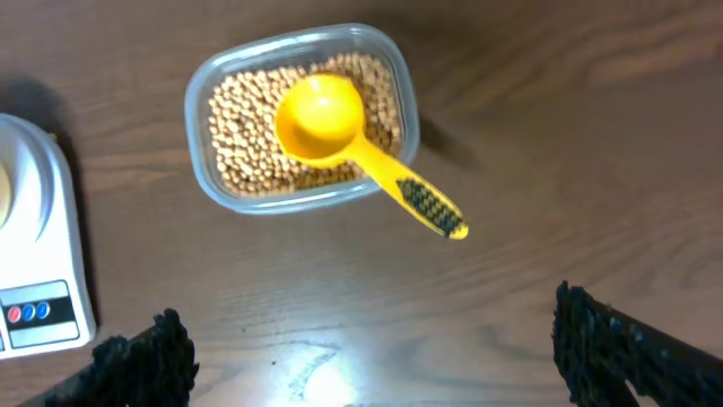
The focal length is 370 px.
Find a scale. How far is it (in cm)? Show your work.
Location: (34, 271)
Opposite edges: (48, 133), (48, 352)
Apparent size = 352 − 133 = 219 px
Real size ≈ 19.6 cm
Depth = focal length × real size ÷ apparent size = 370 × 19.6 ÷ 219 = 33.1 cm
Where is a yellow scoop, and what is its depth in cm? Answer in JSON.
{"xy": [339, 130], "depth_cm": 25.8}
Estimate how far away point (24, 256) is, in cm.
31.6
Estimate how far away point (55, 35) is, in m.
0.35
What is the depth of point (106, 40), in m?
0.34
